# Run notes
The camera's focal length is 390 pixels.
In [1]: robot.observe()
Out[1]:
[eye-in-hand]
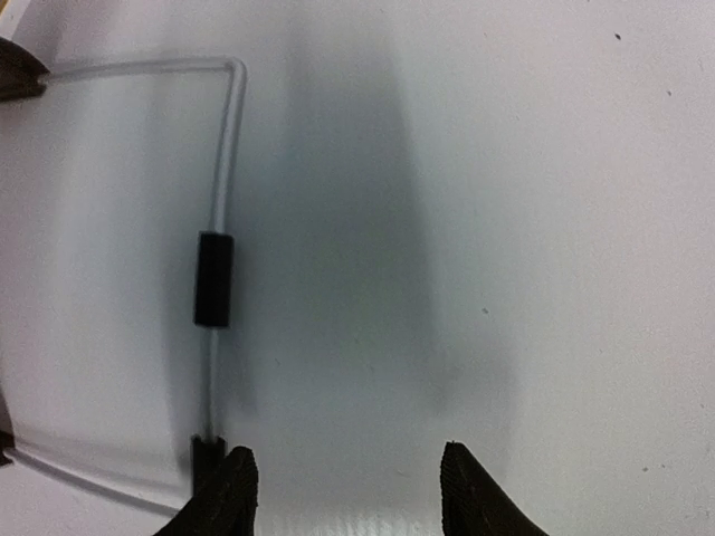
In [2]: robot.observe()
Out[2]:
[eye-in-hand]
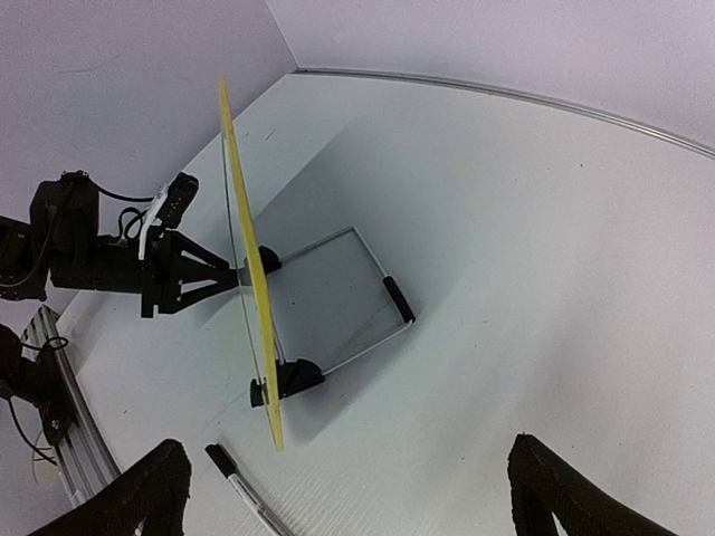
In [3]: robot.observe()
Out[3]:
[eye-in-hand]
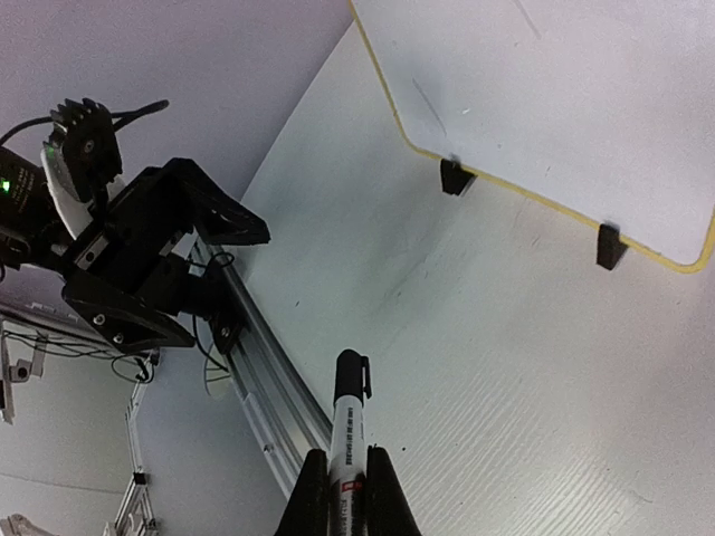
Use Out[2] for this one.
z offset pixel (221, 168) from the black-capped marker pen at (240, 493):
32.1 cm.
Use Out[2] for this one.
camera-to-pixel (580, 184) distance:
36.7 cm.
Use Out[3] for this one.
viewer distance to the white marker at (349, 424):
11.1 cm.
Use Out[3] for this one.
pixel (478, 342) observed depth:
28.7 cm.
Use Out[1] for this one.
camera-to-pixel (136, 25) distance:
12.1 cm.
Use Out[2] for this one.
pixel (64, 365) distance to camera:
48.8 cm.
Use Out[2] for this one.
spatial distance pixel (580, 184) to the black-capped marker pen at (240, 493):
47.1 cm.
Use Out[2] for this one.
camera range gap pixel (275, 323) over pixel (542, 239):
5.6 cm.
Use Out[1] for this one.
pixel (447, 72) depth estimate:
11.6 cm.
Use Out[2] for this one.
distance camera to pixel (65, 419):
41.3 cm.
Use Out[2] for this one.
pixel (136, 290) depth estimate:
36.8 cm.
